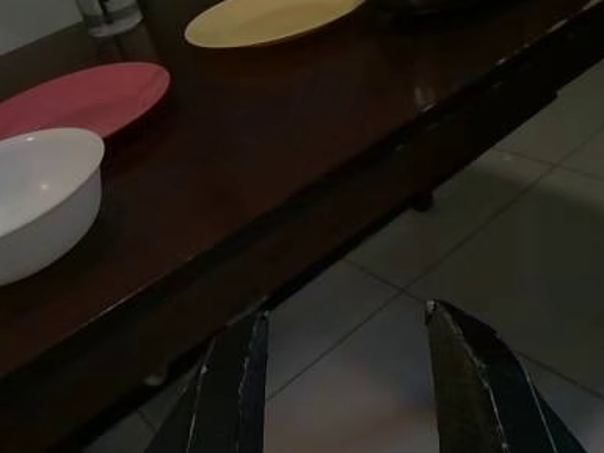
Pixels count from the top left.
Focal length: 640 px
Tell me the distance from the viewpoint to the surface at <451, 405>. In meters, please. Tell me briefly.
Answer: The estimated depth of the surface at <451, 405> from the camera is 0.089 meters.
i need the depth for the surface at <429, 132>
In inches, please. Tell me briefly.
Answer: The range from the camera to the surface at <429, 132> is 17.6 inches.
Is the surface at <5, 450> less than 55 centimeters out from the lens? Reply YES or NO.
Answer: YES.
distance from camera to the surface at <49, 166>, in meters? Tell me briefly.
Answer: The depth of the surface at <49, 166> is 0.436 meters.
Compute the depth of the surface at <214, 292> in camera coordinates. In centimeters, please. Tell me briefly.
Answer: In camera coordinates, the surface at <214, 292> has a depth of 37.7 centimeters.
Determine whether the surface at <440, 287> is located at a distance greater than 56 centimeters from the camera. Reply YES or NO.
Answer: YES.
